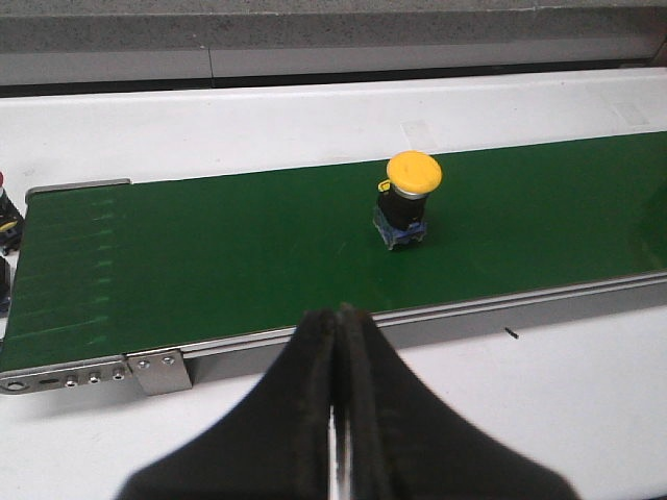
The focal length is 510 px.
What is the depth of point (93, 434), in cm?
36.4
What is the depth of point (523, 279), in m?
0.390
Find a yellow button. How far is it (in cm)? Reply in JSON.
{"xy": [413, 171], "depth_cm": 34.3}
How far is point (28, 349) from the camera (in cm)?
32.7
